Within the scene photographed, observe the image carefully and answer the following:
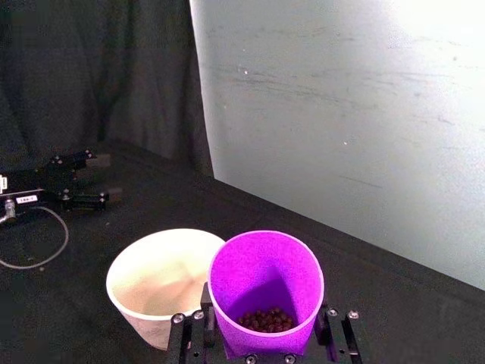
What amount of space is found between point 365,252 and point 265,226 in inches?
6.23

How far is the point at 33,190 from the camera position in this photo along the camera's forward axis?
376mm

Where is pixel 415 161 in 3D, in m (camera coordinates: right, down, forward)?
(0.382, -0.045, 0.651)

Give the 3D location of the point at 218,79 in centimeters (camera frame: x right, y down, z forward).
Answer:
(-7.3, -32.1, 93.5)

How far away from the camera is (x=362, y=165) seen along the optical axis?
73.2 cm

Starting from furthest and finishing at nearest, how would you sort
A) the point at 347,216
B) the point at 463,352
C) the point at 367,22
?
1. the point at 347,216
2. the point at 367,22
3. the point at 463,352

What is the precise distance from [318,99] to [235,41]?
29.7cm

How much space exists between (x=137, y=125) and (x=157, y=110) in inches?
3.21

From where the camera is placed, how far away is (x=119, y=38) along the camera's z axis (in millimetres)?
812

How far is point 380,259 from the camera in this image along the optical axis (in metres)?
0.426

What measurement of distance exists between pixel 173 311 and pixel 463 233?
2.086ft

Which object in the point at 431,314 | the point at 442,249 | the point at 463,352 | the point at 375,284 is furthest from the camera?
the point at 442,249

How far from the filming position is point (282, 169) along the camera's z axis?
898 millimetres

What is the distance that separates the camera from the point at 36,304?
360 millimetres

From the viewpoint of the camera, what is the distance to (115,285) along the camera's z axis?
30.2cm

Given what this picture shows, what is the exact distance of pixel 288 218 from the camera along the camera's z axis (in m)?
0.518

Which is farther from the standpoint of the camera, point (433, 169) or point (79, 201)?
point (433, 169)

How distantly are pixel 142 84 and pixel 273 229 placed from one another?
651 mm

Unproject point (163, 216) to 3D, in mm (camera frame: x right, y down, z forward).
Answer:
(-139, 61, 535)

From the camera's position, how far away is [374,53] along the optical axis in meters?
0.627

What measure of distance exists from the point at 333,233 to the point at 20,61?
79.2 cm

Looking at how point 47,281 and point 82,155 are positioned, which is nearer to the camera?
point 47,281

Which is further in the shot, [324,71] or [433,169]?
[324,71]
